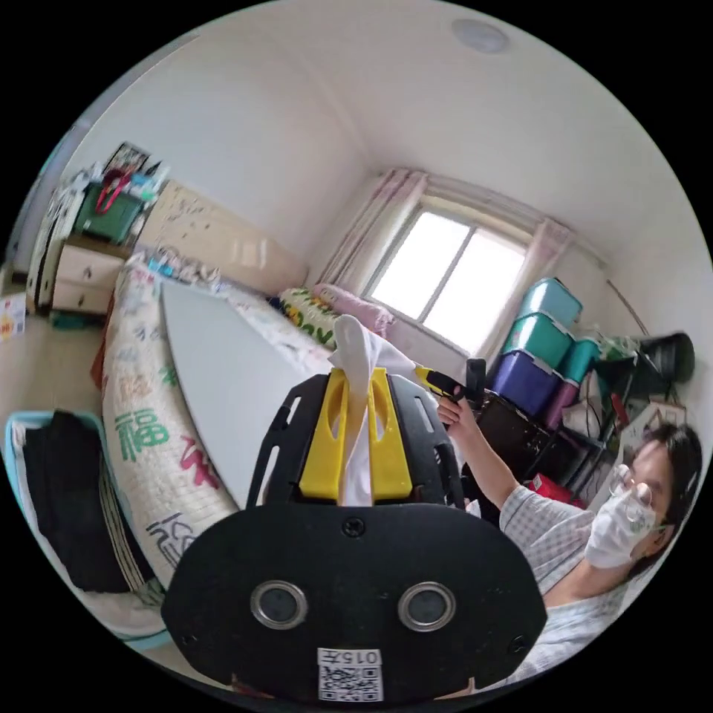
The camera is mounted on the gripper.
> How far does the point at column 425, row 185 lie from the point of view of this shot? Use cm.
295.9 cm.
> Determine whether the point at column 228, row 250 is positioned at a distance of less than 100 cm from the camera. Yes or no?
No.
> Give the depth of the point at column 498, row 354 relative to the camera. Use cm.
238.1 cm.
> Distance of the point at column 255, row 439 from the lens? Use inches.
22.5 in.
